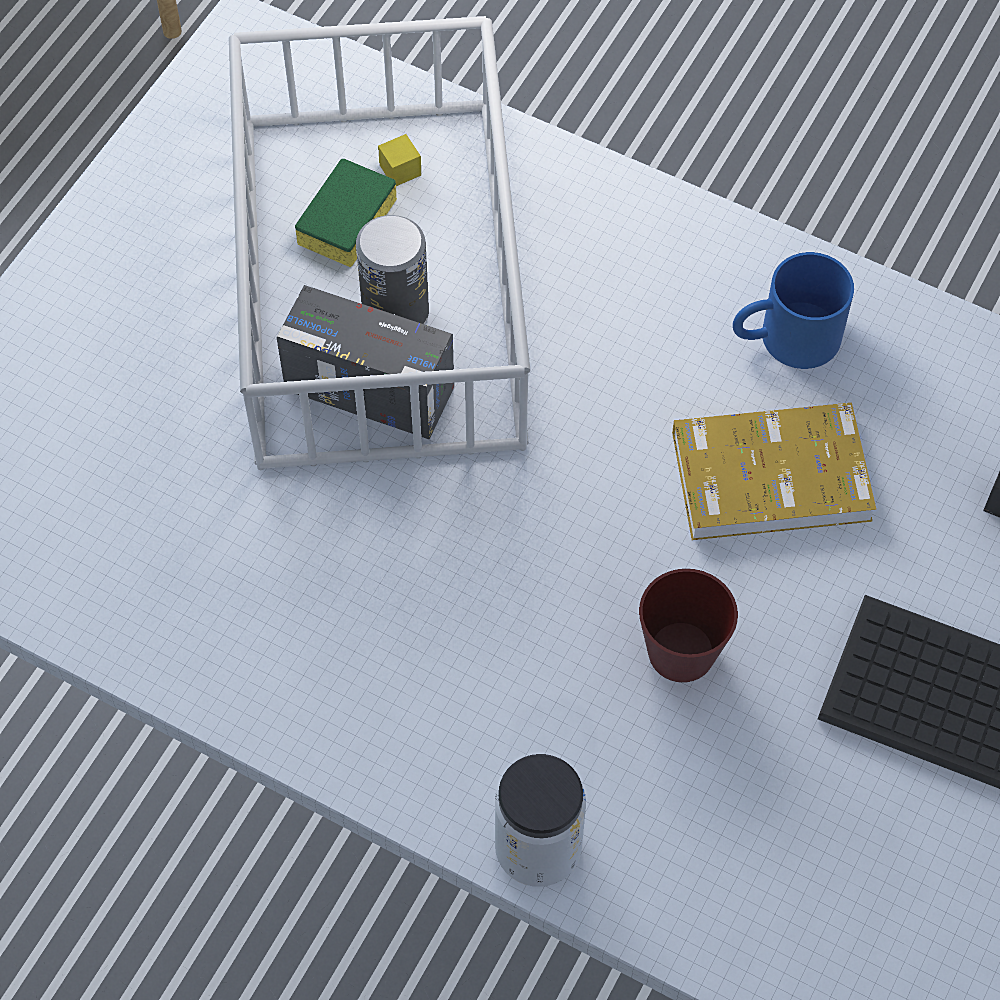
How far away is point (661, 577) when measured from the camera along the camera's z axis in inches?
75.09

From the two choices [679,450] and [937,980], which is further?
[679,450]

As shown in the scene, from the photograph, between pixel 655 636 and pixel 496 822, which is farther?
pixel 655 636

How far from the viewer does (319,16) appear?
3266mm

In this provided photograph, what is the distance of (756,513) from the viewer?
200.4 cm

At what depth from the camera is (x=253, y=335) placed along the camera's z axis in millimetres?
2099

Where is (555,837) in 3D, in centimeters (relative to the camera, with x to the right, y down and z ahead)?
(4.5, 27.5, 175.7)

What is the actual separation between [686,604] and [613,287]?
0.375 meters

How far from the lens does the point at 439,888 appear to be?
259.8 cm

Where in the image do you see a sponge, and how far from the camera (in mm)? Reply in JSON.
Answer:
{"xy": [344, 210], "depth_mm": 2163}

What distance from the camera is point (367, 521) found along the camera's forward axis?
6.651 ft

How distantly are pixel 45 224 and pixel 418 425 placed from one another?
0.478 meters

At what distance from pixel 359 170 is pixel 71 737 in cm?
89.8

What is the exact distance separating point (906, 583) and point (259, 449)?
2.017 ft

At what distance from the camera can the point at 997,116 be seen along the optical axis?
317.3 centimetres

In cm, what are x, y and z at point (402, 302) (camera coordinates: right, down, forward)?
(-9.4, -18.9, 206.9)

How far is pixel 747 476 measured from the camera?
2.023 metres

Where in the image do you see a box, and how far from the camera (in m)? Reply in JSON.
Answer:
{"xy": [365, 350], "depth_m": 2.007}

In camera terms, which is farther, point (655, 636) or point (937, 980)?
point (655, 636)
